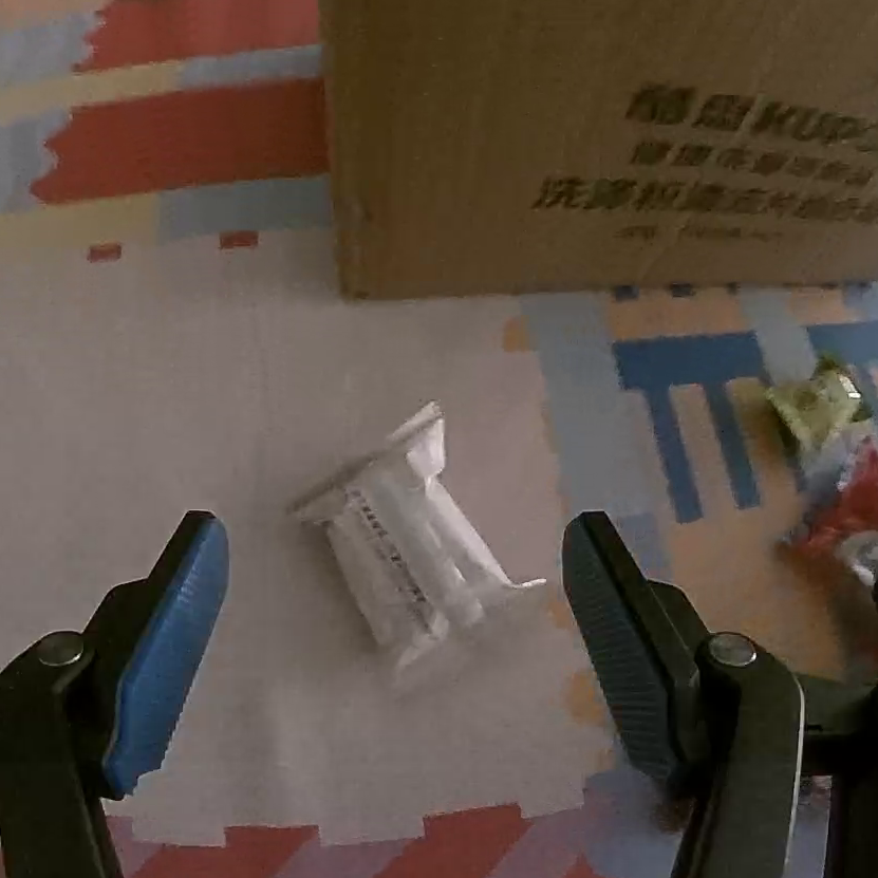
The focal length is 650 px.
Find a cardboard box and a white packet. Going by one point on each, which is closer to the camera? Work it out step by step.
Cardboard box: at (640, 26), depth ≈ 11.4 cm
White packet: at (423, 575), depth ≈ 14.5 cm
Comparison: 11.4 < 14.5
Answer: cardboard box
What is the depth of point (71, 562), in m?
0.165
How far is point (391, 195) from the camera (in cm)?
16.1
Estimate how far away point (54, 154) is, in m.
0.240
